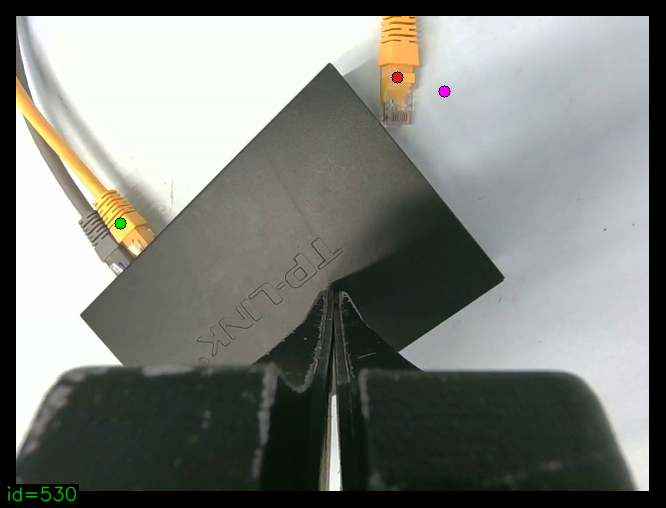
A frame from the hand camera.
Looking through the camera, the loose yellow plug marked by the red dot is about 14cm away.
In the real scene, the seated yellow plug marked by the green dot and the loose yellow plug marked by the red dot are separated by 13cm, point to point.
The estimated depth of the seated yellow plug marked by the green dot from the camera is 17cm.
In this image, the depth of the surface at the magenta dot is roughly 15cm.
